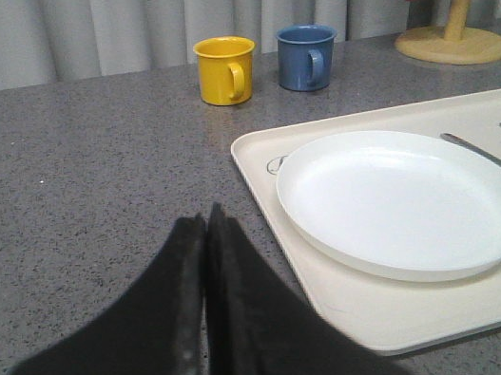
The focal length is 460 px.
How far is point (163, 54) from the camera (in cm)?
74.5
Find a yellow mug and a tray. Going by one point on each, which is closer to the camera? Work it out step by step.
Yellow mug: at (223, 56), depth ≈ 55.9 cm
Tray: at (395, 317), depth ≈ 29.4 cm
Comparison: 29.4 < 55.9
Closer to the camera: tray
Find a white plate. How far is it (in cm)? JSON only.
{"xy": [403, 206], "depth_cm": 38.7}
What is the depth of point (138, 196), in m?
0.43
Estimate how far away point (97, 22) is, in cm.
68.7
